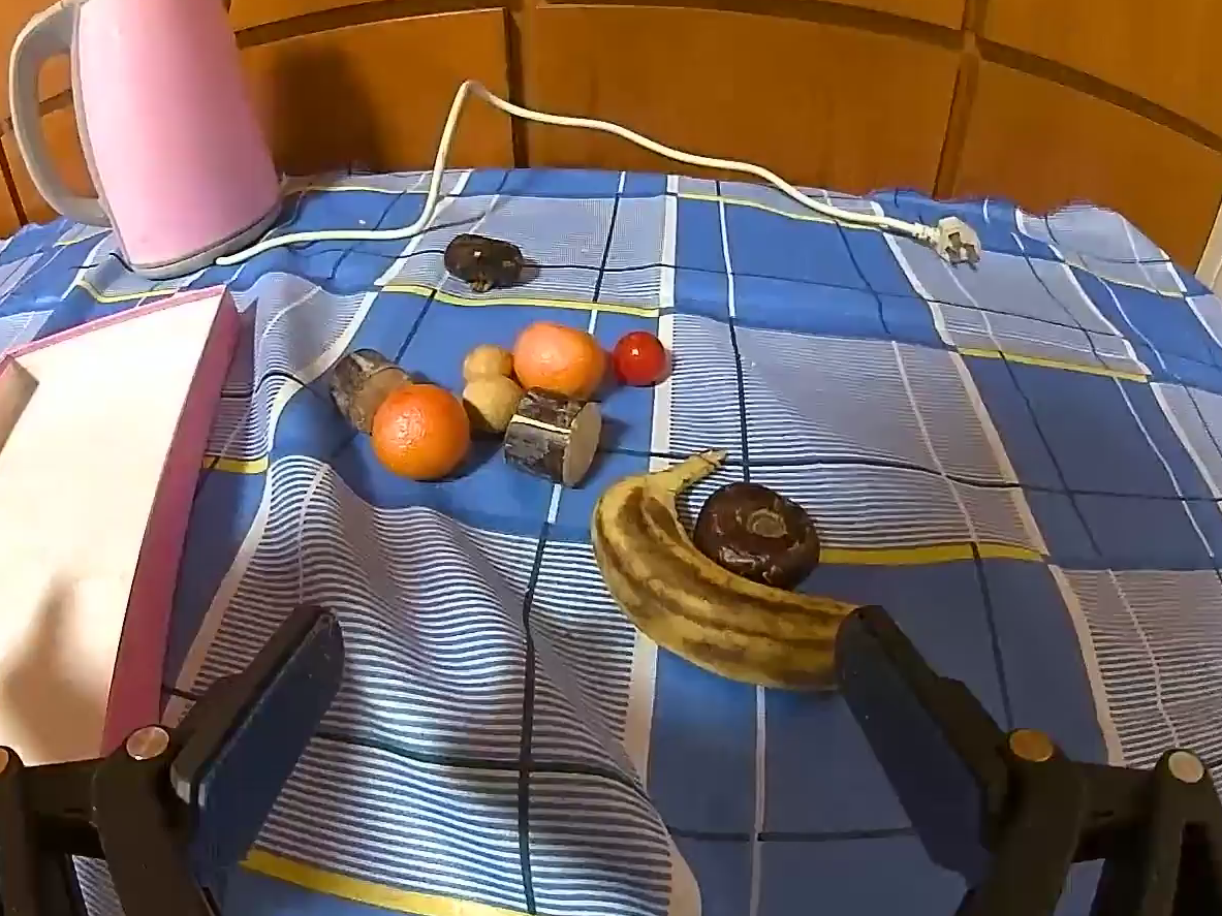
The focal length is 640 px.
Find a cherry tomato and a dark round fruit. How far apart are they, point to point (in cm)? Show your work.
Cherry tomato: at (638, 358), depth: about 29.4 cm
Dark round fruit: at (753, 531), depth: about 21.0 cm
Gap across the image: about 7.5 cm
Depth gap = 29.4 - 21.0 = 8.4 cm
Straight-line distance = sqrt(gap across the image^2 + depth gap^2) = sqrt(7.5^2 + 8.4^2) = 11.3 cm
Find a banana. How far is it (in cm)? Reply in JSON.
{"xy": [735, 629], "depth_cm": 17.7}
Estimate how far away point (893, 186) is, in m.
0.497
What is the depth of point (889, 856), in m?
0.137
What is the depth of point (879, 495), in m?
0.247
